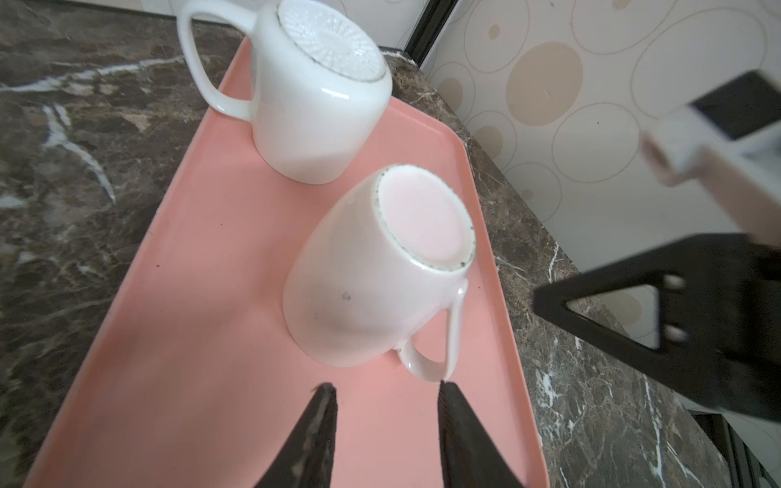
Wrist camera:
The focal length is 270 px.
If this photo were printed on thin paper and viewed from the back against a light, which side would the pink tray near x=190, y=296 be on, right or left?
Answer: right
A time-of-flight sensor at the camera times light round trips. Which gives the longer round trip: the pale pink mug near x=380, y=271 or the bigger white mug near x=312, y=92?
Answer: the bigger white mug
